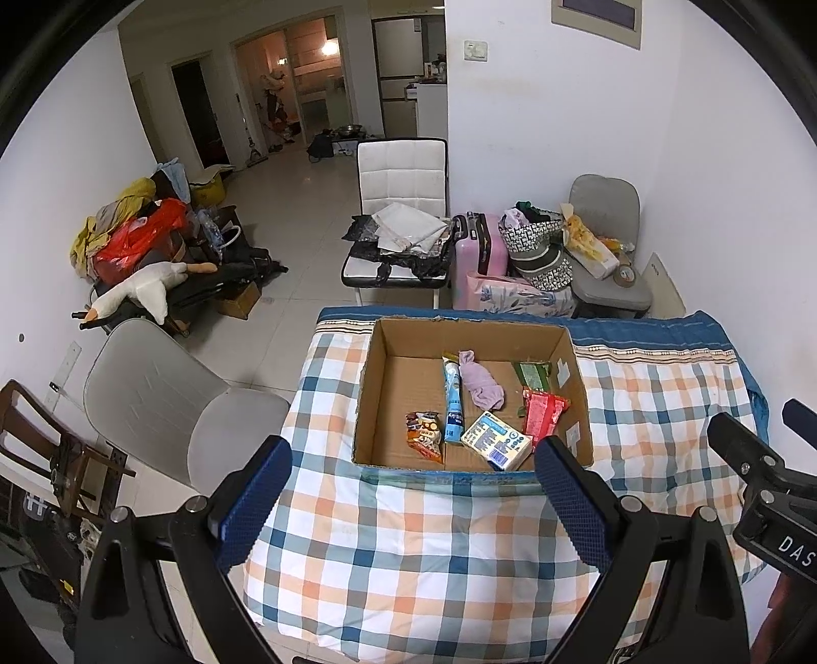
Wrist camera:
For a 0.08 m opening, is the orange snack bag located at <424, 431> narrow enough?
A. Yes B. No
A
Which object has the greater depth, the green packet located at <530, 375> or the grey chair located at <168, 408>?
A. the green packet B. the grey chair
B
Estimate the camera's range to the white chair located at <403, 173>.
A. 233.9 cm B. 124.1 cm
B
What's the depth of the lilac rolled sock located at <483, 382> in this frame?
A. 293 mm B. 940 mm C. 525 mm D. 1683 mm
C
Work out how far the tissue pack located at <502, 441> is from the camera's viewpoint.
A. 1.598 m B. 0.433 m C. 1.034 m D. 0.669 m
B
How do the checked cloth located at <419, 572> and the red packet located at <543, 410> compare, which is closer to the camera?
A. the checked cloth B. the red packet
A
